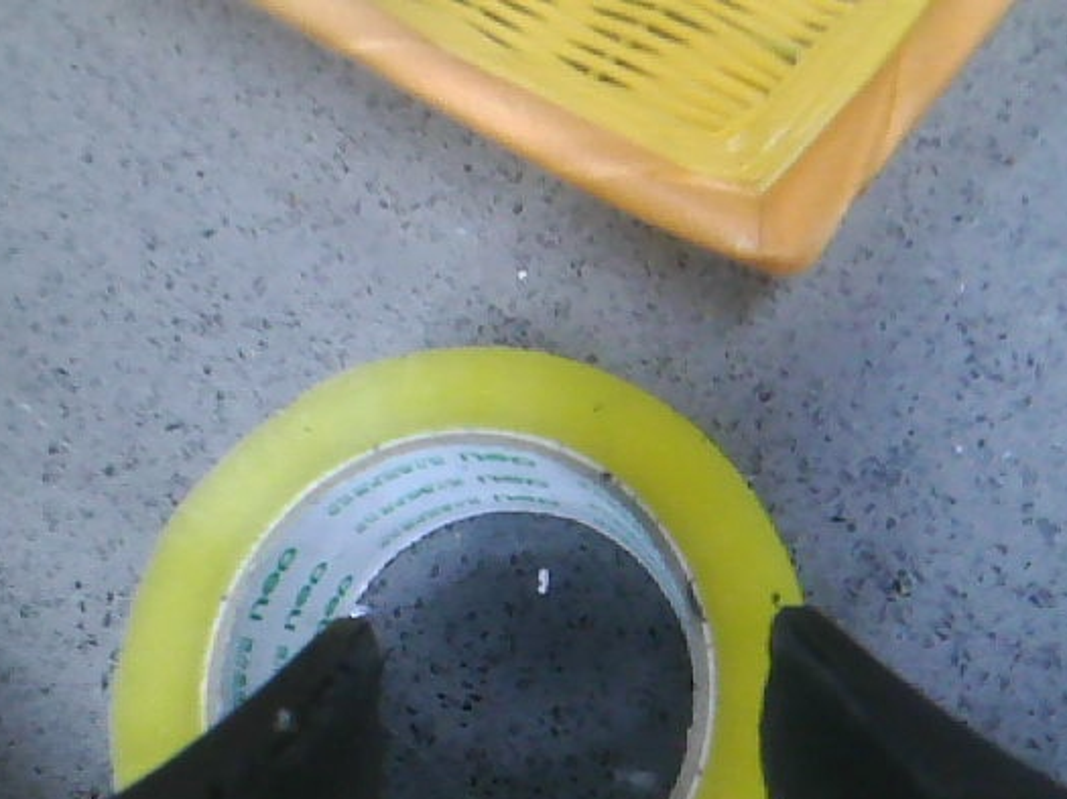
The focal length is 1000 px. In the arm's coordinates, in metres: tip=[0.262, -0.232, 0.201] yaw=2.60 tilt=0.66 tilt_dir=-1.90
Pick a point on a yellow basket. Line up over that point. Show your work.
Yellow basket: at (730, 120)
Where the gripper would land: (612, 737)
Offset right in the image ≈ 0.024 m
Offset up in the image ≈ 0.130 m
Image right, in the arm's axes = (cos(yaw), sin(yaw)) = (cos(2.60), sin(2.60)) = (-0.857, 0.516)
Image up, in the arm's axes = (-sin(yaw), cos(yaw)) = (-0.516, -0.857)
Move = offset right × image right + offset up × image up = 0.024 × (-0.857, 0.516) + 0.130 × (-0.516, -0.857) = (-0.088, -0.099) m
Goal = tip + move = (0.262, -0.232) + (-0.088, -0.099) = (0.174, -0.331) m
Length of the move = √((-0.088)² + (-0.099)²) = 0.132 m
Lined up to begin with (within 0.02 m)? 0.132 ≥ 0.02, so no
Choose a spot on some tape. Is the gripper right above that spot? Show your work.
Tape: at (401, 448)
Where the gripper would land: (612, 737)
Offset right in the image ≈ -0.035 m
Offset up in the image ≈ 0.046 m
Image right, in the arm's axes = (cos(yaw), sin(yaw)) = (cos(2.60), sin(2.60)) = (-0.857, 0.516)
Image up, in the arm's axes = (-sin(yaw), cos(yaw)) = (-0.516, -0.857)
Move = offset right × image right + offset up × image up = -0.035 × (-0.857, 0.516) + 0.046 × (-0.516, -0.857) = (0.006, -0.057) m
Goal = tip + move = (0.262, -0.232) + (0.006, -0.057) = (0.268, -0.289) m
Length of the move = √(0.006² + (-0.057)²) = 0.057 m
Lined up (within 0.02 m)? 0.057 ≥ 0.02, so no
